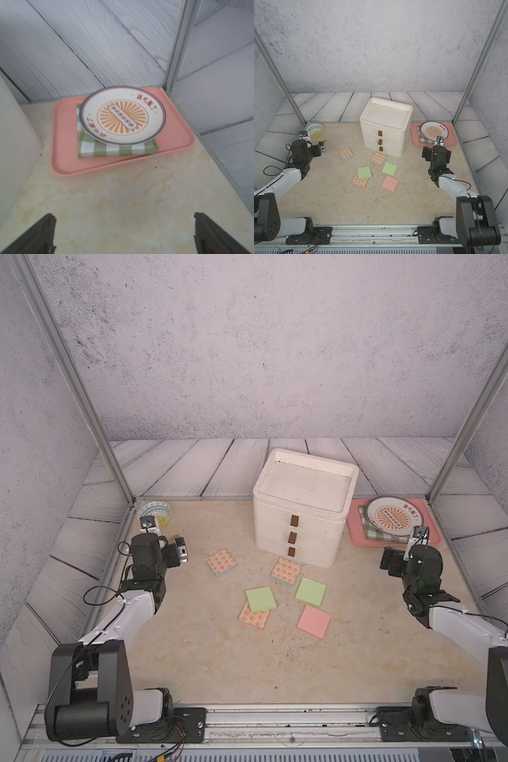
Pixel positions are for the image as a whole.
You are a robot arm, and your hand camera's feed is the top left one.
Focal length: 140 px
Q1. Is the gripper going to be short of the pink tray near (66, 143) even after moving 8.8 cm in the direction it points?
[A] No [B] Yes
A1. B

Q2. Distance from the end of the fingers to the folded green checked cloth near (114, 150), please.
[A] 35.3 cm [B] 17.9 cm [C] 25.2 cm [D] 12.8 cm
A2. B

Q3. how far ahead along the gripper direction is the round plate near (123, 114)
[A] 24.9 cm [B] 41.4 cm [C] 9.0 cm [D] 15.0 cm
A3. A

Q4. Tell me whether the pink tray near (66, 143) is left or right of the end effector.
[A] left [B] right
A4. A

